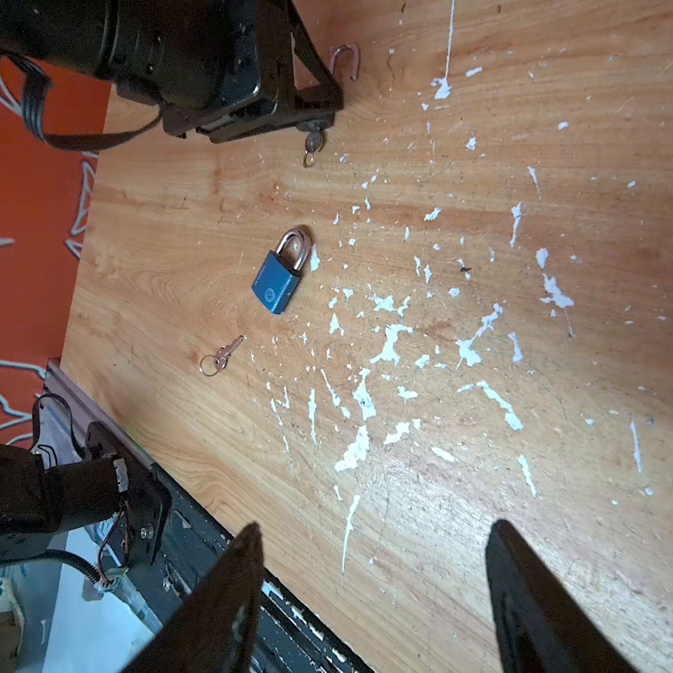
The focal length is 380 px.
- For alignment with the blue padlock, would you move the gripper left or right?
- My answer: left.
- how much further forward from fingertips to the blue padlock
- Estimated 221 mm.
